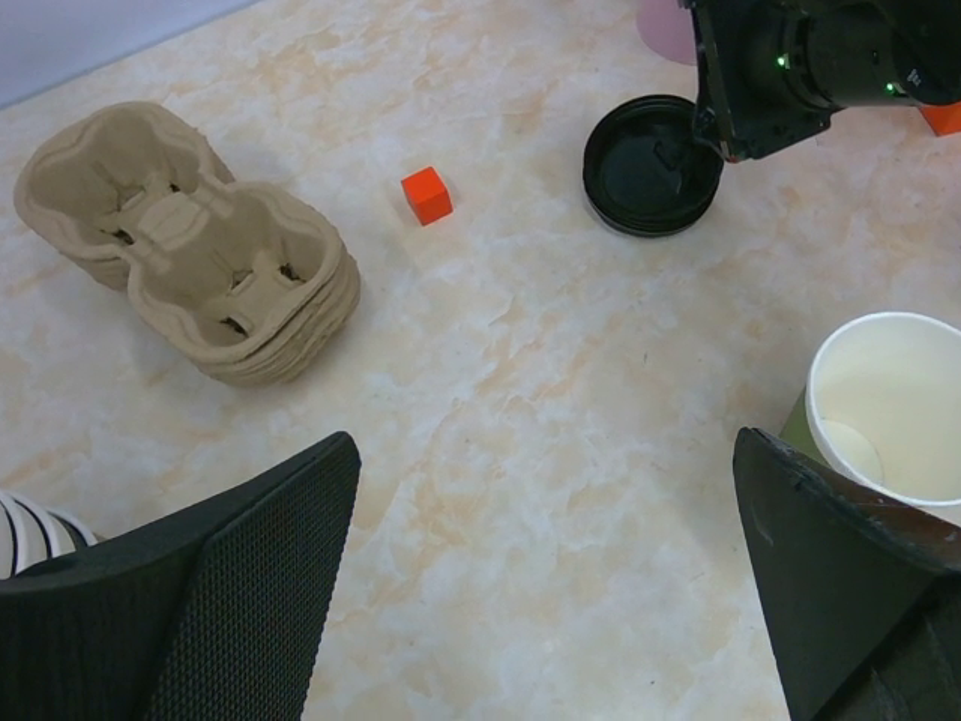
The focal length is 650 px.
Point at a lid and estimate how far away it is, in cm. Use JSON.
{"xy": [652, 173], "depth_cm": 44.3}
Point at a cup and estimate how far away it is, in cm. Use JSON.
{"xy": [907, 419], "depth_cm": 34.0}
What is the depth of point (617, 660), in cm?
33.8
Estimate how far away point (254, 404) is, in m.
0.408
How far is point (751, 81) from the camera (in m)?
0.318
